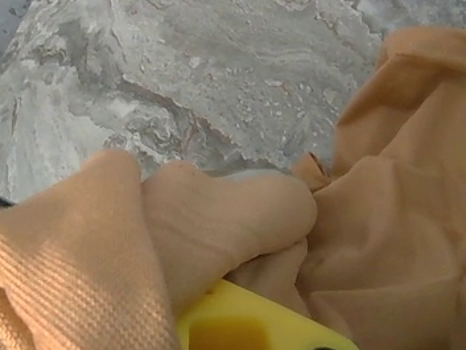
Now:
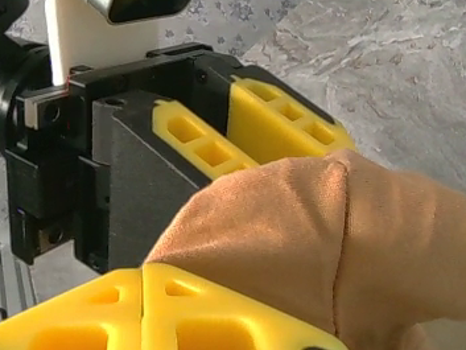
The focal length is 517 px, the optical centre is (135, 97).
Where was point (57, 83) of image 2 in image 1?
moved
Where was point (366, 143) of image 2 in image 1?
[152, 39]
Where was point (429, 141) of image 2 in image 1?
[201, 16]
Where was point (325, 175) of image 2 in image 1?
moved
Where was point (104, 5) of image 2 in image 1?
moved
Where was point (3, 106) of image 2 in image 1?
moved
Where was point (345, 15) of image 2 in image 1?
out of view
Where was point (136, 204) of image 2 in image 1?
moved
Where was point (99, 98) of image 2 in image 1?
moved
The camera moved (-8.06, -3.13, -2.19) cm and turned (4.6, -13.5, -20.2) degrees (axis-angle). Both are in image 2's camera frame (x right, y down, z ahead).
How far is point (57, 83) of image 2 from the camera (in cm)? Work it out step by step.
Same point in image 1: it moved, so can't triangulate
Depth by eye ≈ 18.8 cm
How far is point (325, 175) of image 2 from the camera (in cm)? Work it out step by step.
Same point in image 1: it moved, so can't triangulate
Depth by eye ≈ 11.1 cm
